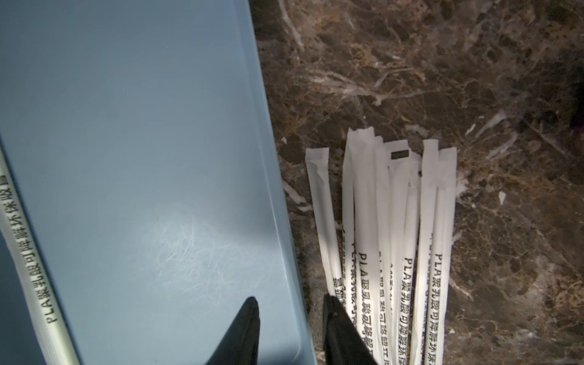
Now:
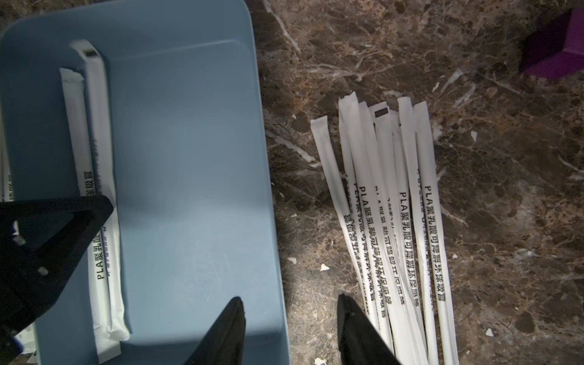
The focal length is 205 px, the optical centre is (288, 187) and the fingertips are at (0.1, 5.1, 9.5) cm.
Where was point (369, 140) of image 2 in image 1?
[380, 190]
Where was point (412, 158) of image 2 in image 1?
[428, 219]
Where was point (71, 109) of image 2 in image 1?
out of view
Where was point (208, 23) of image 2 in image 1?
out of view
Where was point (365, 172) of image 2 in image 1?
[369, 231]
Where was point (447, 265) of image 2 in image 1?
[442, 343]
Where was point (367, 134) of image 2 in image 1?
[378, 181]
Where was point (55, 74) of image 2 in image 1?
out of view
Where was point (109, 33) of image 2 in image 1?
out of view
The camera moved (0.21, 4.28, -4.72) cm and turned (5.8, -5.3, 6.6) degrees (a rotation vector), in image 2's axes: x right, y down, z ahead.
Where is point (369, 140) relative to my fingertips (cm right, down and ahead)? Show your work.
In image 1: (380, 190)
Lens distortion: small
Without the rotation = (380, 190) rotated by (-5.8, 5.3, -6.6) degrees = (405, 199)
Disparity in y = 199 − 140 = 59 px
Pixels from centre = 199 − 187 = 12 px
Depth = (focal length × move down − pixels from centre × move ahead) / disparity = (205 × 4.28 − 12 × (-4.72)) / 59 = (877.4 − (-56.64)) / 59 = 934.04 / 59 = 15.8 cm
Right of the camera ≈ 6.2 cm
Down from the camera ≈ -3.3 cm
From the fingertips = (right, down, depth) − fingertips = (6.2, -3.3, 15.8) − (0.1, 5.1, 9.5) = (6.1, -8.4, 6.3) cm
Is that point where the fingertips would close? no
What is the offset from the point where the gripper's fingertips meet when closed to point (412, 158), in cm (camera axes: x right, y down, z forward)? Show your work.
In image 1: (428, 219)
Lens distortion: small
Without the rotation = (428, 219) rotated by (-5.8, 5.3, -6.6) degrees = (465, 225)
Disparity in y = 225 − 158 = 67 px
Pixels from centre = 225 − 187 = 38 px
Depth = (focal length × move down − pixels from centre × move ahead) / disparity = (205 × 4.28 − 38 × (-4.72)) / 67 = (877.4 − (-179.36)) / 67 = 1056.76 / 67 = 15.8 cm
Right of the camera = (x − centre x) × depth / focal length = (412 − 288) × 15.8 / 205 = 9.6 cm
Down from the camera = (y − centre y) × depth / focal length = (158 − 187) × 15.8 / 205 = -2.2 cm
From the fingertips = (right, down, depth) − fingertips = (9.6, -2.2, 15.8) − (0.1, 5.1, 9.5) = (9.5, -7.3, 6.3) cm
Is that point where the fingertips would close? no
